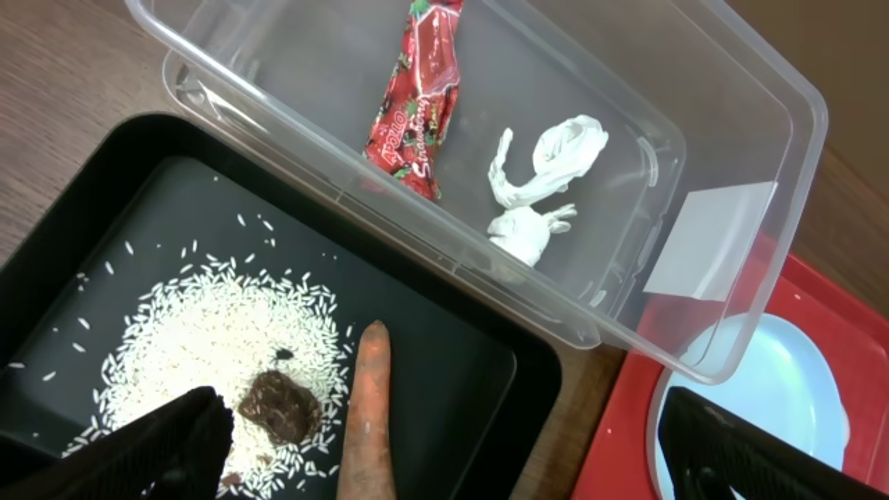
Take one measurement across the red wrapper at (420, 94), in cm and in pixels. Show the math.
Actual size ≈ 4.2 cm
Opposite edges: (387, 89), (455, 101)
Size in the image = √((455 - 387)² + (101 - 89)²) = 69 px
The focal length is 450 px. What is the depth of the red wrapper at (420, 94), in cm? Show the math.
Depth = focal length · actual size / size in the image = 450 · 4.2 / 69 = 27.4 cm
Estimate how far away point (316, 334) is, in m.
0.26
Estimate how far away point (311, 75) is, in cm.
27.2
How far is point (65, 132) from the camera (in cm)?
23.6
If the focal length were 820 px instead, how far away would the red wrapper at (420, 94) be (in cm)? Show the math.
Depth = focal length · actual size / size in the image = 820 · 4.2 / 69 = 49.9 cm
